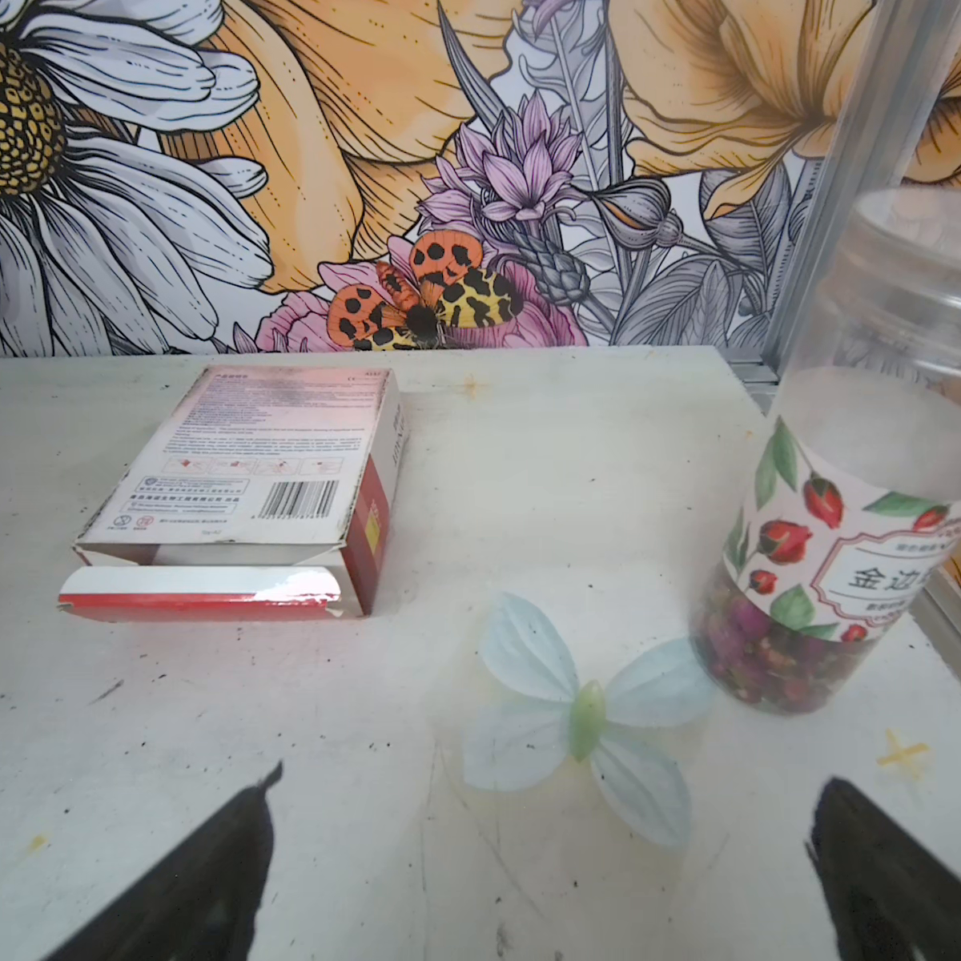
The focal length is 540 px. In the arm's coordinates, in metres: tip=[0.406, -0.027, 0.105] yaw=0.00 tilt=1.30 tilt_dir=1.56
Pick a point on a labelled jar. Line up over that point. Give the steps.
Labelled jar: pixel (891, 499)
Spot straight below the gripper: (529, 947)
Gap right in the picture ≈ 0.095 m
Gap up in the picture ≈ 0.073 m
Picture right, in the arm's axes = (cos(yaw), sin(yaw)) = (cos(0.00), sin(0.00)) = (1.000, 0.000)
Picture up, in the arm's axes = (-sin(yaw), cos(yaw)) = (0.000, 1.000)
Move = gap right × picture right + gap up × picture up = 0.095 × (1.000, 0.000) + 0.073 × (0.000, 1.000) = (0.095, 0.073) m
Goal = tip + move = (0.406, -0.027) + (0.095, 0.073) = (0.501, 0.046) m
Length of the move = √(0.095² + 0.073²) = 0.120 m
Lined up before moving (within 0.02 m)? 0.120 ≥ 0.02, so no
